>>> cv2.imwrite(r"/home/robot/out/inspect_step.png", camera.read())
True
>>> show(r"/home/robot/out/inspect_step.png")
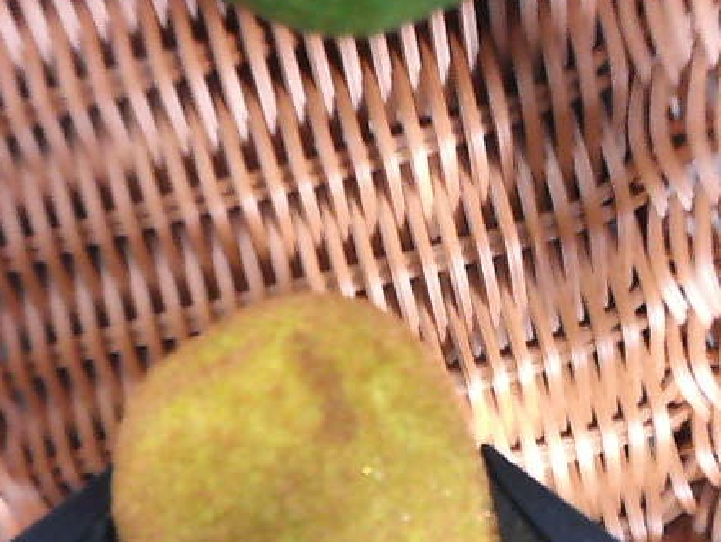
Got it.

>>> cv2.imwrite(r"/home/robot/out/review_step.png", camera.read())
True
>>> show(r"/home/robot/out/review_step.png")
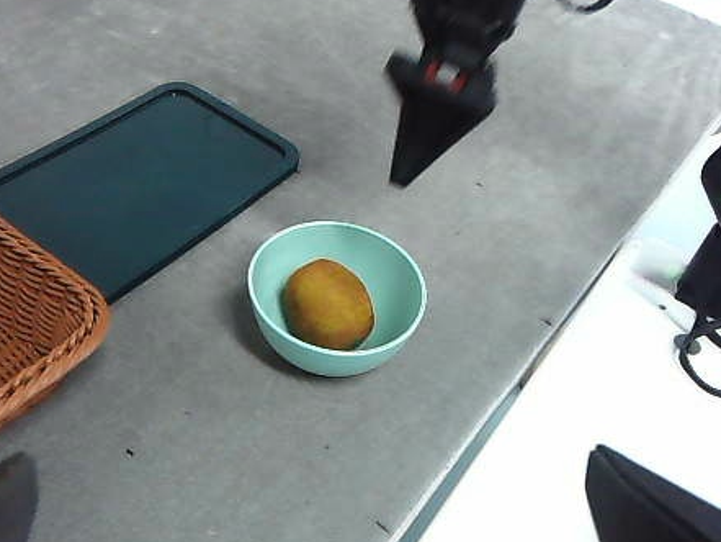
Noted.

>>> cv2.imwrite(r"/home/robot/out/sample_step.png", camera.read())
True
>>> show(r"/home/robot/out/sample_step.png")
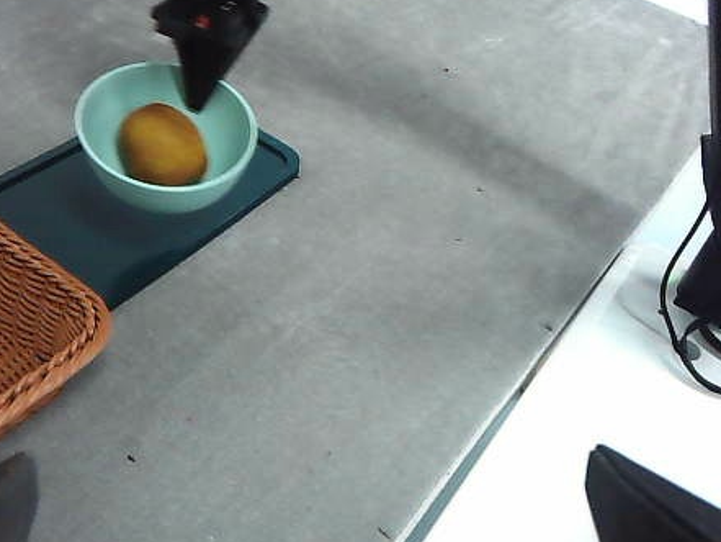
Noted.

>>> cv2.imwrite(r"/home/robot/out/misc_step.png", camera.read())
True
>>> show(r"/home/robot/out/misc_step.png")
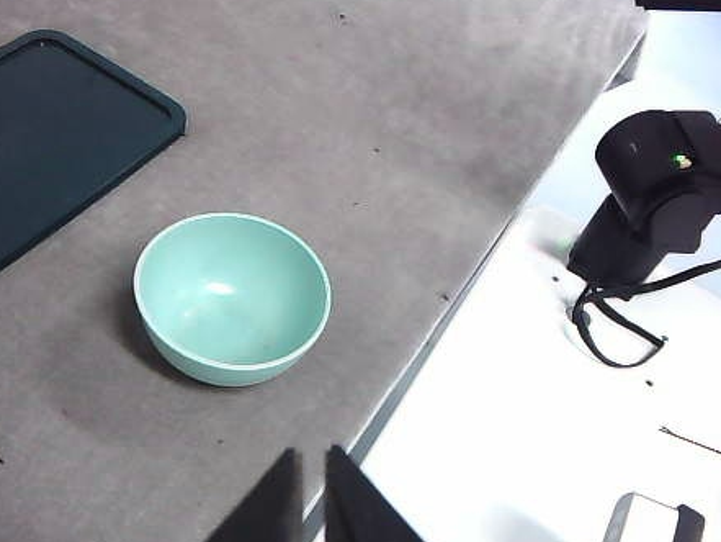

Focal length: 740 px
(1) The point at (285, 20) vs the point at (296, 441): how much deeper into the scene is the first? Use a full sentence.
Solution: Depth-wise, the point at (285, 20) exceeds the point at (296, 441) by 28.6 cm.
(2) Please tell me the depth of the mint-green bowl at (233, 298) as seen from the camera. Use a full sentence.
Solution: Seen from the camera, the mint-green bowl at (233, 298) lies at a depth of 50.4 cm.
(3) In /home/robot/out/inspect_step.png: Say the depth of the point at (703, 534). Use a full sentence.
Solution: The range from the camera to the point at (703, 534) is 15.0 cm.
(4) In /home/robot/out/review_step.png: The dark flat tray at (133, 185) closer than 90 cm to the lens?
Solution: Yes
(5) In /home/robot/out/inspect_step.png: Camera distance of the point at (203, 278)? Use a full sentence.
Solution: The range from the camera to the point at (203, 278) is 13.9 cm.
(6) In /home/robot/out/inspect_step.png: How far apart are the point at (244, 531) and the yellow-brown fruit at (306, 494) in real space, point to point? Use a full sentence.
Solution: Measured point to point, the point at (244, 531) and the yellow-brown fruit at (306, 494) are 0.9 cm apart.
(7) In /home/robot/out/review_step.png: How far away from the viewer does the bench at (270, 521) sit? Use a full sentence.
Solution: The estimated depth of the bench at (270, 521) from the camera is 42.7 cm.
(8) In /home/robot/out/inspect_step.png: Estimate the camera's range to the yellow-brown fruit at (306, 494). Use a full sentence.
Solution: The yellow-brown fruit at (306, 494) is at a depth of 8.8 cm.
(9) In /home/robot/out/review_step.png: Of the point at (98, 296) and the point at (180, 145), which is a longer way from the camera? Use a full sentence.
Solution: Of the pair the point at (98, 296) and the point at (180, 145), the one farther out is the point at (180, 145).
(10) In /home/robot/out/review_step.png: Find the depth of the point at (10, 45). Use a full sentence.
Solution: From the lens, the point at (10, 45) is about 71.4 cm away.
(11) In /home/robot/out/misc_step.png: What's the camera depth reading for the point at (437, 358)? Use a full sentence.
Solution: The camera is separated from the point at (437, 358) by 51.8 cm.
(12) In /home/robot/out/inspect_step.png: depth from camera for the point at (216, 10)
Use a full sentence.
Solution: The image puts the point at (216, 10) at a depth of 12.9 cm.
